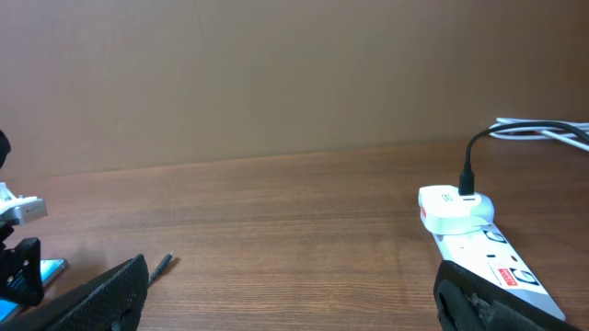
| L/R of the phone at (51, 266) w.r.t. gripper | left |
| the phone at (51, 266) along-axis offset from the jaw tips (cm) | 22.7 |
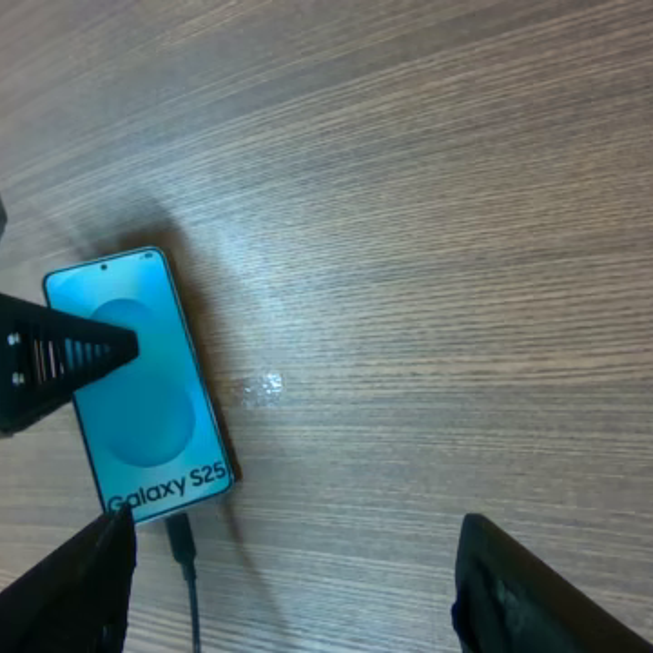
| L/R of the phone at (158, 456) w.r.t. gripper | left |
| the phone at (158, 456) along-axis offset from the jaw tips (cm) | 18.2 |
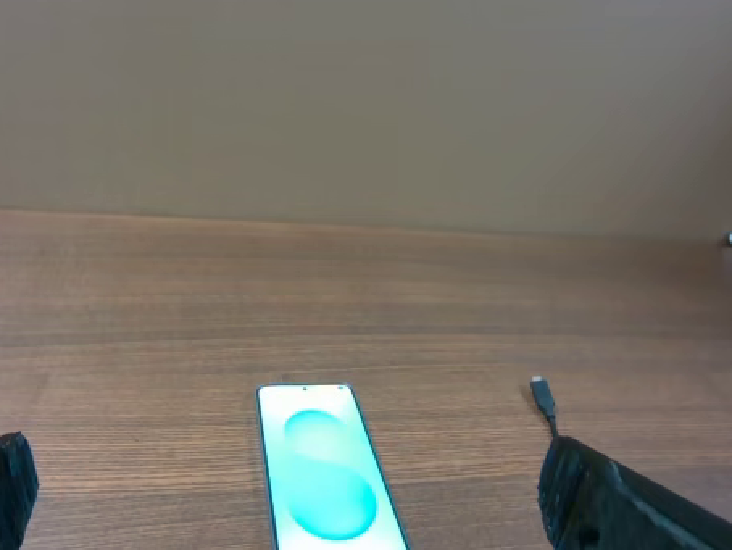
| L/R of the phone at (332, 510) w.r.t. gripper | right |
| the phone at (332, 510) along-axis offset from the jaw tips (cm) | 13.1 |
